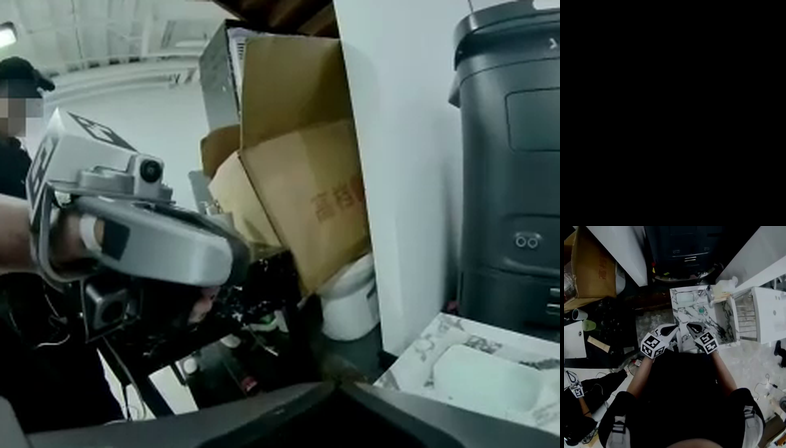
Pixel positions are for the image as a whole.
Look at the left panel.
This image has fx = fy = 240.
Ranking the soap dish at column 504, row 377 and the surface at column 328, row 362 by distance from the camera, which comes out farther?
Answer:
surface at column 328, row 362
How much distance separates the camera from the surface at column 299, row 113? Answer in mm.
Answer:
667
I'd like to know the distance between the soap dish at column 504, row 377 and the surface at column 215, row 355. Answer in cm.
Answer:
113
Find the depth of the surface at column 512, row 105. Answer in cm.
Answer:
33
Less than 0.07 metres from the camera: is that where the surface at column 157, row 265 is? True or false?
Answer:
False.
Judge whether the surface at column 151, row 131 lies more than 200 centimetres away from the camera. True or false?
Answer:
True.
